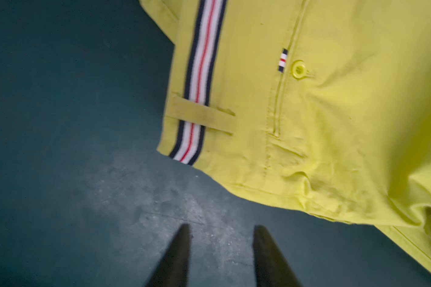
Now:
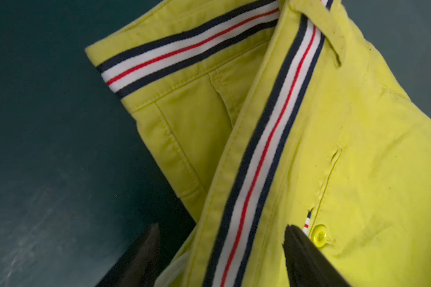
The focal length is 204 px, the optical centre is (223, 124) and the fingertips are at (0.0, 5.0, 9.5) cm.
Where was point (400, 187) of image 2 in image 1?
[385, 20]
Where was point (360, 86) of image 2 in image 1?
out of view
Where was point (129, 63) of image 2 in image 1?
out of view
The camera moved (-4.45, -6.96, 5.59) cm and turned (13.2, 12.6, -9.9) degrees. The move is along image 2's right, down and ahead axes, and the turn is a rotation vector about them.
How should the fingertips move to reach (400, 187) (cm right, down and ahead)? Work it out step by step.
Match in image 1: (385, 20)
Lens distortion: small, but non-square pixels can throw off triangulation
Estimated depth: about 18.6 cm
Right of the camera: about 16.1 cm
Down from the camera: about 5.4 cm
From the fingertips = (right, down, depth) - fingertips = (16.1, 5.4, 18.6) - (0.0, 5.0, 9.5) = (16.1, 0.4, 9.1) cm
Between the fingers? no
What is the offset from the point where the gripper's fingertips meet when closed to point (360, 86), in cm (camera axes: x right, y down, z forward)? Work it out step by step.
Match in image 1: out of view, so can't triangulate
Estimated depth: about 17.6 cm
Right of the camera: about 11.8 cm
Down from the camera: about -3.1 cm
From the fingertips = (right, down, depth) - fingertips = (11.8, -3.1, 17.6) - (0.0, 5.0, 9.5) = (11.8, -8.1, 8.1) cm
Between the fingers? no
